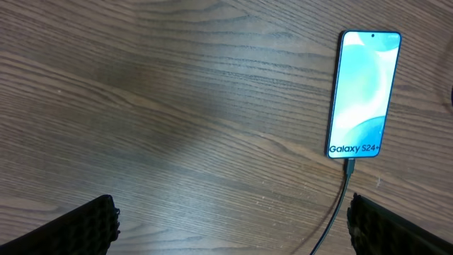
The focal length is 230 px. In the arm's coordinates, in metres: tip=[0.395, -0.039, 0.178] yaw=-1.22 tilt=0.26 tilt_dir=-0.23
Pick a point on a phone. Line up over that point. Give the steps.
Phone: pixel (367, 60)
Where the gripper would land: (203, 119)
Offset right in the image ≈ 0.194 m
Offset up in the image ≈ 0.071 m
Image right, in the arm's axes = (cos(yaw), sin(yaw)) = (cos(-1.22), sin(-1.22)) = (0.344, -0.939)
Image up, in the arm's axes = (-sin(yaw), cos(yaw)) = (0.939, 0.344)
Move = offset right × image right + offset up × image up = 0.194 × (0.344, -0.939) + 0.071 × (0.939, 0.344) = (0.133, -0.158) m
New position = tip + move = (0.395, -0.039) + (0.133, -0.158) = (0.528, -0.197) m
Length of the move = √(0.133² + (-0.158)²) = 0.207 m
Already lined up (within 0.02 m)? 0.207 ≥ 0.02, so no
